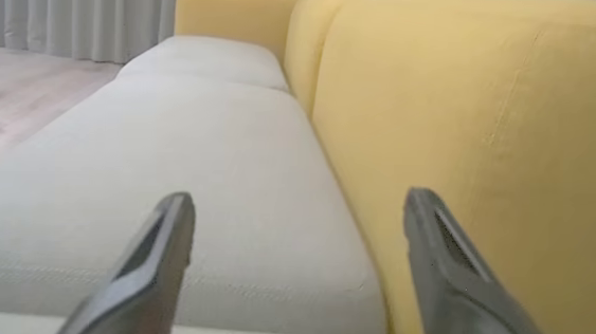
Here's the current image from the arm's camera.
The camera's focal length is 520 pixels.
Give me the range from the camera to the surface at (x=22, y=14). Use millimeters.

3451

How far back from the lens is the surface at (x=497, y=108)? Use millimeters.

511

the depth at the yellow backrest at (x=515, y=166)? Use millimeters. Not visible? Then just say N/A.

507

